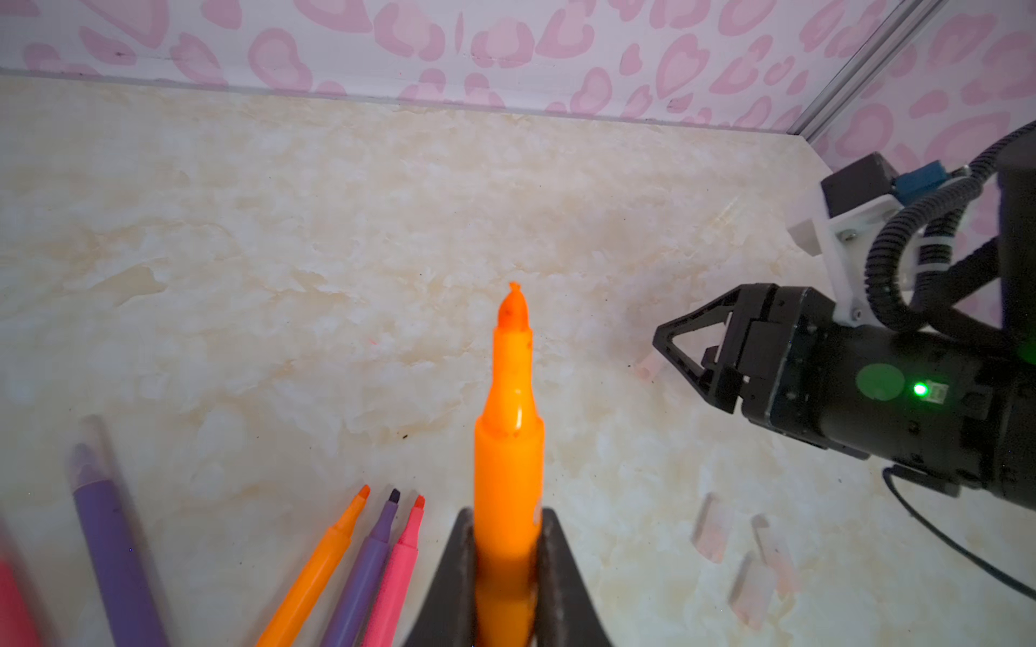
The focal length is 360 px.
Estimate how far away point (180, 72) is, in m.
0.373
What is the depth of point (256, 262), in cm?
28.5
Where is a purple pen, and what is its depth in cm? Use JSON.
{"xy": [135, 621], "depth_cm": 17.2}
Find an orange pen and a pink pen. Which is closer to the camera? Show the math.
Orange pen: pixel (509, 427), depth ≈ 6.9 cm
Pink pen: pixel (386, 610), depth ≈ 19.1 cm
Compare the depths: 6.9 < 19.1
Answer: orange pen
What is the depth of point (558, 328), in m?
0.315
